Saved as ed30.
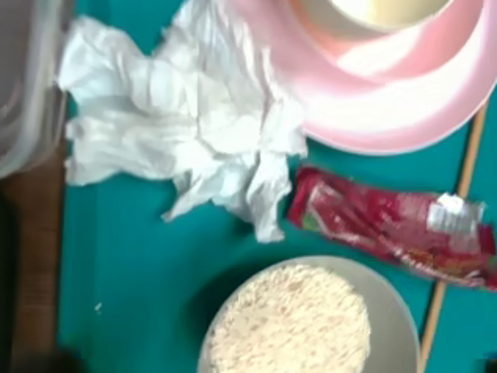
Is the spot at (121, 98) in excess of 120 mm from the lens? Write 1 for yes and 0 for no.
1
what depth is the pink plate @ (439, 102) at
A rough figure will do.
Estimated at 310 mm.
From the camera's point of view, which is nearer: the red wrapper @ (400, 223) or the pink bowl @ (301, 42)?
That's the pink bowl.
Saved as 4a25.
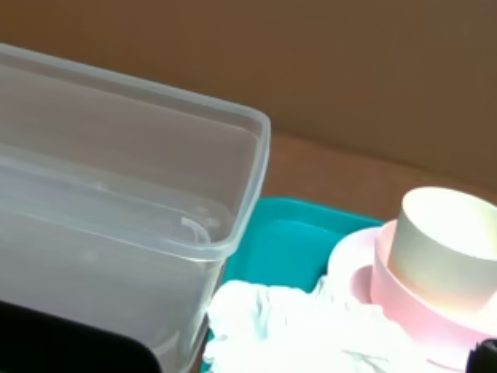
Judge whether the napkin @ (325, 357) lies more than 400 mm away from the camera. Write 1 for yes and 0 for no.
0
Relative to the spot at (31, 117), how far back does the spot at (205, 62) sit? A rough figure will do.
The spot at (205, 62) sits 193 mm further back.
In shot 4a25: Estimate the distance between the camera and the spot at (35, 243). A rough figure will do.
I'd estimate 264 mm.
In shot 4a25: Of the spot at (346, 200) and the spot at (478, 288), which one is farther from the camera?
I think the spot at (346, 200).
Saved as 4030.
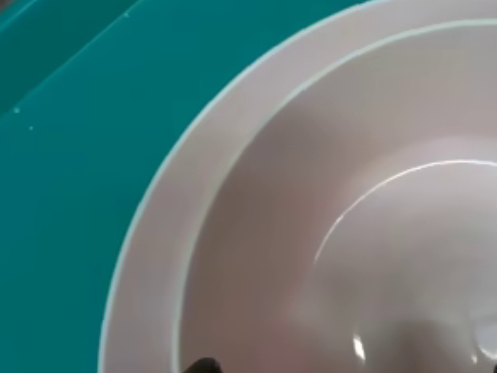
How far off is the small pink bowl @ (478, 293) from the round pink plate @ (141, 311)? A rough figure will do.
They're about 85 mm apart.
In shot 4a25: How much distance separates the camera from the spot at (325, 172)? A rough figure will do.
Its depth is about 562 mm.
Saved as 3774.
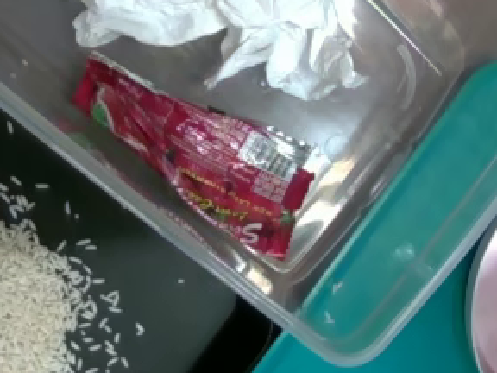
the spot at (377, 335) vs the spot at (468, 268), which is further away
My answer is the spot at (468, 268).
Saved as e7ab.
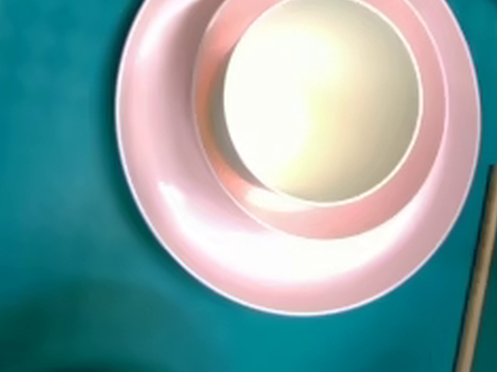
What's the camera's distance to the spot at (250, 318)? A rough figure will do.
Looks like 339 mm.
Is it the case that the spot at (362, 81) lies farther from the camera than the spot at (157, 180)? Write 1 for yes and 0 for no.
0
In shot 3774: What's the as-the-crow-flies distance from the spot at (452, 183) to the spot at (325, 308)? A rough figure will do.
Around 106 mm.
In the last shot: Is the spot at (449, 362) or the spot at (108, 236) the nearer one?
The spot at (108, 236), I think.
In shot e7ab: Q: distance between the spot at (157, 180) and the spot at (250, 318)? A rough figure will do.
Approximately 85 mm.
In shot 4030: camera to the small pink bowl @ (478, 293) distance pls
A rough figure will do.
Roughly 137 mm from the viewpoint.
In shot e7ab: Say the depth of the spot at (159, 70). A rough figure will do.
315 mm.
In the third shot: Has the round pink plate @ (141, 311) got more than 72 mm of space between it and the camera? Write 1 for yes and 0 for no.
1
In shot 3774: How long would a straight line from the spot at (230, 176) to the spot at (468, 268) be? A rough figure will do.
Close to 170 mm.
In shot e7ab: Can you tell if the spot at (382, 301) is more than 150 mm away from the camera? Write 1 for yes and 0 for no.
1
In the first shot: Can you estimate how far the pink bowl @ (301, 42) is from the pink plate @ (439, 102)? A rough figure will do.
Around 105 mm, point to point.
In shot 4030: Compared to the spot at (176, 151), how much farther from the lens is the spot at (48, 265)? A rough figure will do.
Depth difference is 27 mm.
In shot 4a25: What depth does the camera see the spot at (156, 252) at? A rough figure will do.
That's 240 mm.
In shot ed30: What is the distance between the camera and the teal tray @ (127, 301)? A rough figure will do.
It's roughly 290 mm from the lens.
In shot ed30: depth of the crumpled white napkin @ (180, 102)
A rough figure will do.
The camera is 250 mm from the crumpled white napkin @ (180, 102).
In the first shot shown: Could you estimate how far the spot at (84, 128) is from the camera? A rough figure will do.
I'd estimate 261 mm.
